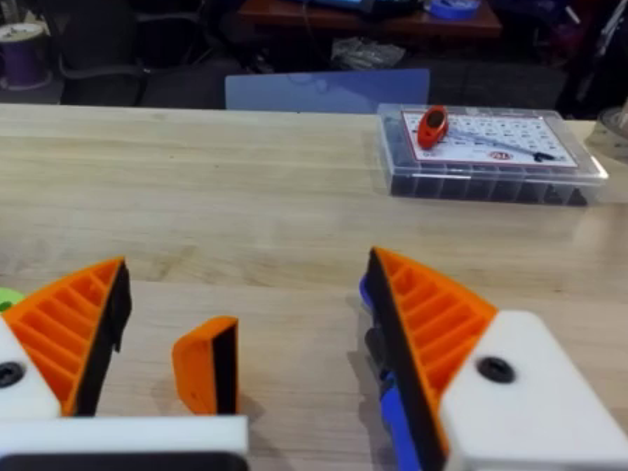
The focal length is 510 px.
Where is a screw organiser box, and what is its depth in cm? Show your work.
Location: (510, 156)
Edges: (381, 149), (596, 159)
Apparent size = √((596 - 381)² + (159 - 149)²) = 215 px
Physical size ≈ 20.3 cm
Distance from the camera = focal length × physical size / apparent size = 510 × 20.3 / 215 = 48.2 cm
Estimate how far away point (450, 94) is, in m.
2.73
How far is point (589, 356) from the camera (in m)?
0.35
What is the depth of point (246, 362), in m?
0.35
